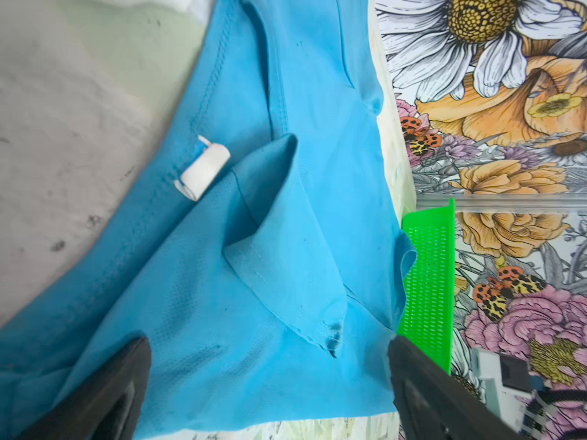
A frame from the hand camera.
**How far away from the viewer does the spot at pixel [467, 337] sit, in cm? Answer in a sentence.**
The z-distance from the camera to the spot at pixel [467, 337] is 72.6 centimetres.

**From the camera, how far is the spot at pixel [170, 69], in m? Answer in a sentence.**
Looking through the camera, the spot at pixel [170, 69] is about 0.098 metres away.

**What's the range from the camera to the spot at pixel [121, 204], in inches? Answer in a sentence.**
The depth of the spot at pixel [121, 204] is 3.3 inches.

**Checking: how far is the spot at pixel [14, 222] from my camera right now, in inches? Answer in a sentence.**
In this image, the depth of the spot at pixel [14, 222] is roughly 2.4 inches.

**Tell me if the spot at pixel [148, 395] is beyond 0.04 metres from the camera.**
Yes

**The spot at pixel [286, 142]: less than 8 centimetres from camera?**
No

